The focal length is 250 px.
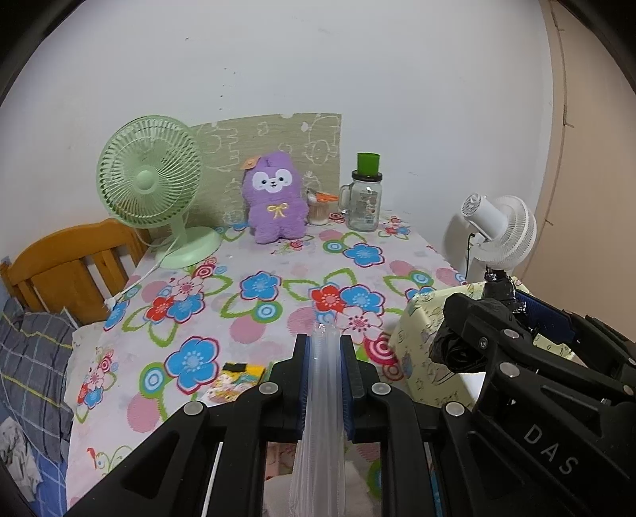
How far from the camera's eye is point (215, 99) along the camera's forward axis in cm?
42.9

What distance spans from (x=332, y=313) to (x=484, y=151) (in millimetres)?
835

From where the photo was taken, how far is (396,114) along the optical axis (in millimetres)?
550

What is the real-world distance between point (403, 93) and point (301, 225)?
1.592 feet

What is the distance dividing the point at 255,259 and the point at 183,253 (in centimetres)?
17.0

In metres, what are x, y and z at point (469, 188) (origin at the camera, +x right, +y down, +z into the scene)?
(0.553, -0.333, 0.743)

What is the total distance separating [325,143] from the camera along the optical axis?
0.57 metres

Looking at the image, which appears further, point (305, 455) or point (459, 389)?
point (459, 389)

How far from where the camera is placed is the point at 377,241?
543 mm

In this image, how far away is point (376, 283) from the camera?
422mm

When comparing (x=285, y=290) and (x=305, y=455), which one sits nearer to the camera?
(x=305, y=455)

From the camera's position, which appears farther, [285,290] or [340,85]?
[340,85]

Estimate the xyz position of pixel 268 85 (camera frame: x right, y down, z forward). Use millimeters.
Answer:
(-124, -461, 444)

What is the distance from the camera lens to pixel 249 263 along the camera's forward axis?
47.6 centimetres

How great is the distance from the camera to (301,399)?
0.07 metres

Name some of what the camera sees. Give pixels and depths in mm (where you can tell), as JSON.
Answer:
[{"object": "wooden chair", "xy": [67, 270]}, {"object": "clear plastic bag", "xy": [322, 429]}, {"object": "small yellow packet", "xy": [234, 379], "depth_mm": 241}, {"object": "flowered tablecloth", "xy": [262, 318], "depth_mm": 358}, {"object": "purple plush toy", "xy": [275, 199], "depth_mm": 505}, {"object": "yellow fabric box", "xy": [417, 338], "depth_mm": 230}]

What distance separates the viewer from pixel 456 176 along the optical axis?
0.70m
